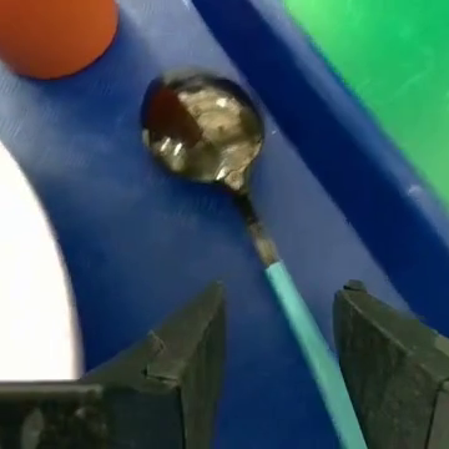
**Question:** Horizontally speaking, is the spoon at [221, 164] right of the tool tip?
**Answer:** Nope.

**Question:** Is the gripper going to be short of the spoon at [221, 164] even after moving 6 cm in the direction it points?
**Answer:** Nope.

